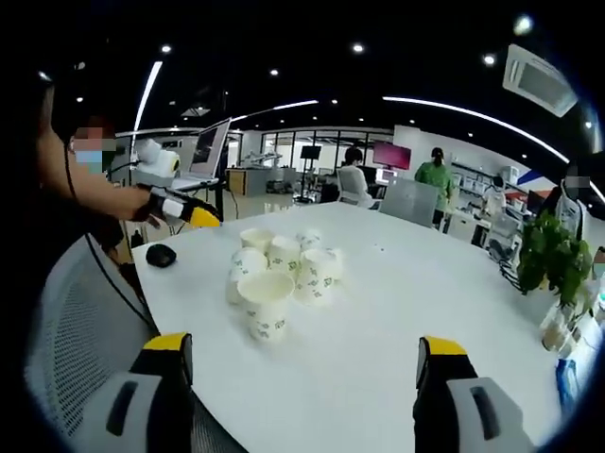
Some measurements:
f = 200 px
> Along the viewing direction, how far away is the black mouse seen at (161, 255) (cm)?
39.4 centimeters
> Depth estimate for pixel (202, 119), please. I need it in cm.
464.1 centimeters
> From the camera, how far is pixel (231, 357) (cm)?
21.8 centimeters
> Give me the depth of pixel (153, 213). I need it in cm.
27.8 centimeters
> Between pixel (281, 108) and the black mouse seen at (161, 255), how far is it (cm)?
515.3 centimeters
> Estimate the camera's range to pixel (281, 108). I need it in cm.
421.0 centimeters
